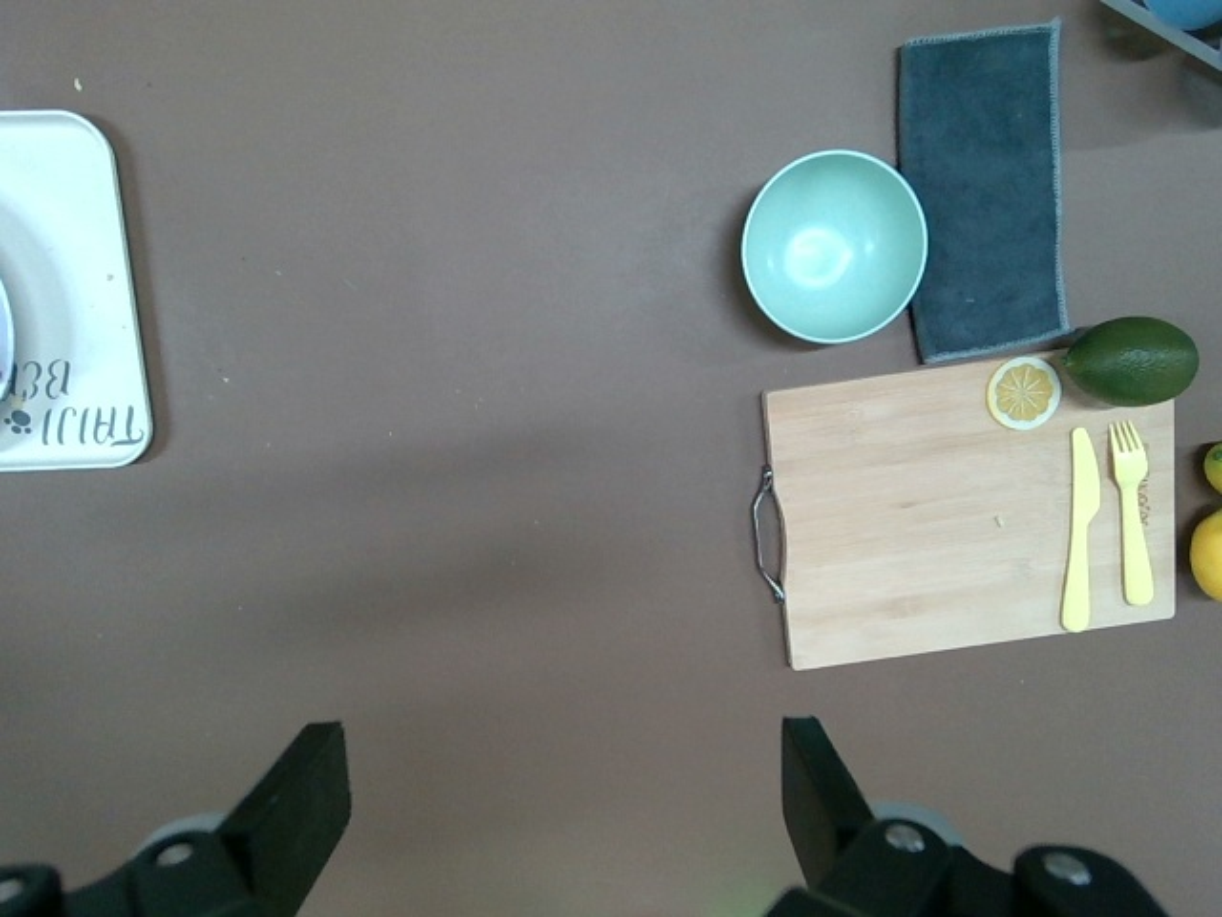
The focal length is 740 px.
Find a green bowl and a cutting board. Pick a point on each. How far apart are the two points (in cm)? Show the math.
Green bowl: pixel (833, 234), depth ≈ 56.0 cm
Cutting board: pixel (923, 511), depth ≈ 59.5 cm
Gap across the image ≈ 22.8 cm
Depth gap = 59.5 - 56.0 = 3.5 cm
Distance = sqrt(gap across the image^2 + depth gap^2) = sqrt(22.8^2 + 3.5^2) = 23.1 cm
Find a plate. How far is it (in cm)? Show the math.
Pixel: (73, 411)
Edge pixels: (76, 115), (76, 467)
Span in the image = 467 - 115 = 352 px
True span ≈ 26.6 cm
Depth = focal length * true span / span in the image = 740 * 26.6 / 352 = 55.9 cm
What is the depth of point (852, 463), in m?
0.587
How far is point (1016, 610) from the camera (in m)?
0.611
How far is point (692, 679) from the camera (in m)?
0.625
